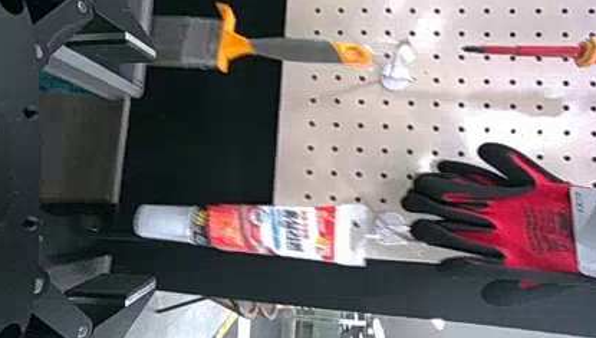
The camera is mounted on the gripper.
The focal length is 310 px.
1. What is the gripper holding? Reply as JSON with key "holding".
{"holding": null}
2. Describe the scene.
A light pegboard displays a scraper with an orange and grey handle, a red screwdriver, a red and white tube, and red and black gloves. The view looks turned on its side, with dark gripper fingers at the left edge. A brighter area of the room shows along the bottom.
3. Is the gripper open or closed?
Open
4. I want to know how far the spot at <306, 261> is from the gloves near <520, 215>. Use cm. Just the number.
25.0
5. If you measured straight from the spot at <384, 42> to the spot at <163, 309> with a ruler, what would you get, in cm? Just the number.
237.5
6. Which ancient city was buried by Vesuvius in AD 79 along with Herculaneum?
Pompeii
